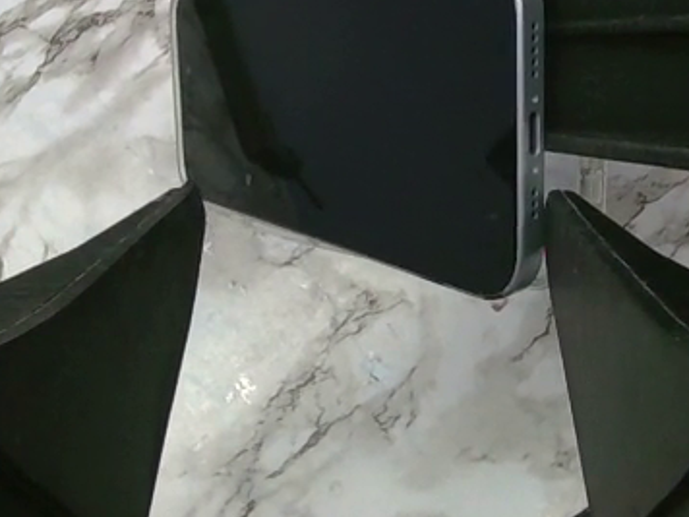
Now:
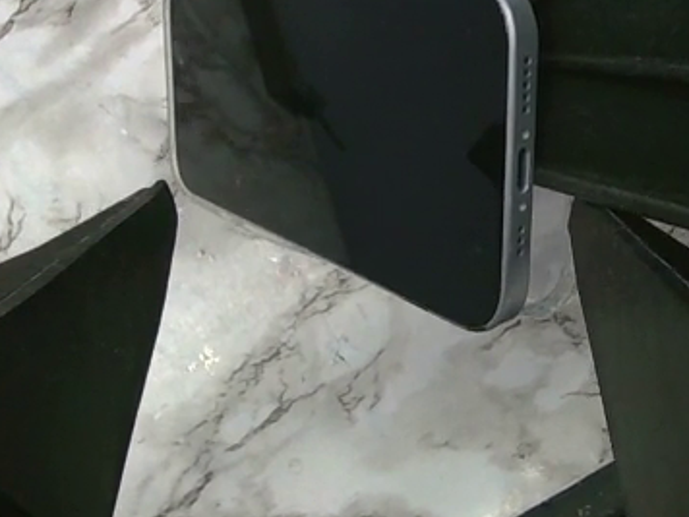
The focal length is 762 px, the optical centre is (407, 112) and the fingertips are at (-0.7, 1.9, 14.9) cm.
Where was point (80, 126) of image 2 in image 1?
[108, 169]
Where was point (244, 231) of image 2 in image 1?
[273, 259]
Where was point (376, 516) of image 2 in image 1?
out of view
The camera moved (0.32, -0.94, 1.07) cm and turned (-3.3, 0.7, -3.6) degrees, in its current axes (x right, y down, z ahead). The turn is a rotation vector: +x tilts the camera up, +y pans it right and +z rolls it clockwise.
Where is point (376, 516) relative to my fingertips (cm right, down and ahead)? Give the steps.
Match in image 1: out of view, so can't triangulate
Estimated depth ~ 29.6 cm
Right of the camera ~ -1.2 cm
Down from the camera ~ 15.9 cm
Offset = (right, down, depth) - fingertips = (-1.2, 15.9, 29.6) - (-0.7, 1.9, 14.9) = (-0.5, 14.0, 14.7) cm
Between the fingers? no
